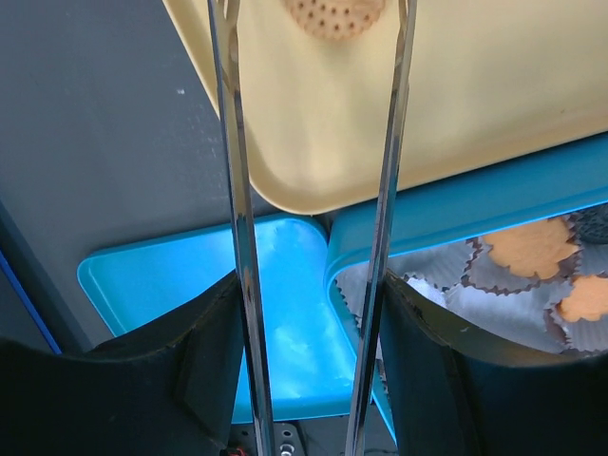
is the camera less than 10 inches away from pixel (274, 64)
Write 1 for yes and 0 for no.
1
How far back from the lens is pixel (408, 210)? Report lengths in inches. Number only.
7.7
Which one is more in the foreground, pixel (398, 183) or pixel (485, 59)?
pixel (485, 59)
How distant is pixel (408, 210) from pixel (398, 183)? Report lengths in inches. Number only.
0.8
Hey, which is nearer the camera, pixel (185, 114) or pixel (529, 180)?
pixel (529, 180)
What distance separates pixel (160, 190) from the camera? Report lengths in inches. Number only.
9.2
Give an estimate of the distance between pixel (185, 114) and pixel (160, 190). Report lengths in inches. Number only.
2.1
